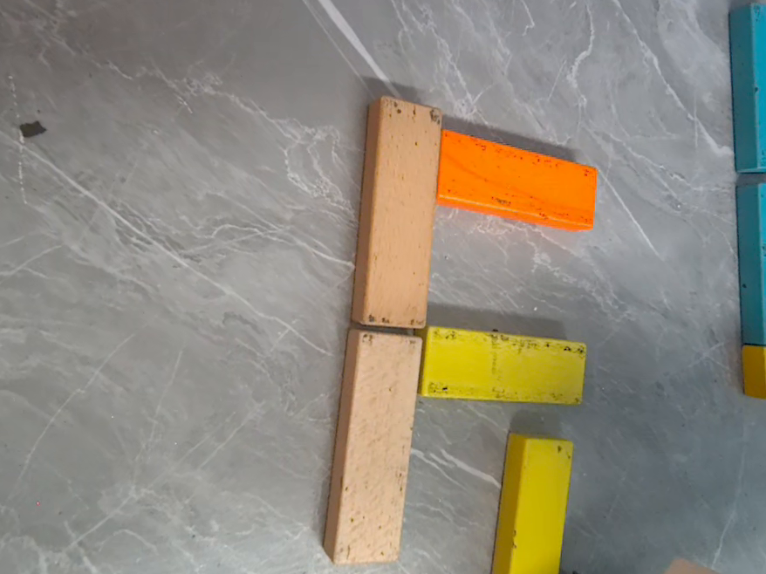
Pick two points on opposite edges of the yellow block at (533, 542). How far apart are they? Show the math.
Physical span: about 3.2 cm
Endpoints: (496, 538), (560, 546)
Span in the image = sqrt((560 - 496)^2 + (546 - 538)^2) = 64 px
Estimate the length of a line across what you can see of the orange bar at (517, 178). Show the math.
Physical span: about 3.0 cm
Endpoints: (509, 218), (523, 150)
Span in the image = sqrt((523 - 509)^2 + (218 - 150)^2) = 69 px
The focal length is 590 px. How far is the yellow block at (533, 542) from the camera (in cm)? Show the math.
Distance from the camera = focal length * physical span / span in the image = 590 * 3.2 / 64 = 29.5 cm
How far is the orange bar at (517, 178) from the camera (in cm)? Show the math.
Distance from the camera = focal length * physical span / span in the image = 590 * 3.0 / 69 = 25.7 cm
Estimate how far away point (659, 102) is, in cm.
32.6
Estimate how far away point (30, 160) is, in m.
0.201
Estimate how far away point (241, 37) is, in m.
0.230
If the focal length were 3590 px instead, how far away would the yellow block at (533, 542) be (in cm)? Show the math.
Distance from the camera = focal length * physical span / span in the image = 3590 * 3.2 / 64 = 179.5 cm
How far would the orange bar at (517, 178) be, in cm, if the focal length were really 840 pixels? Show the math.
Distance from the camera = focal length * physical span / span in the image = 840 * 3.0 / 69 = 36.5 cm
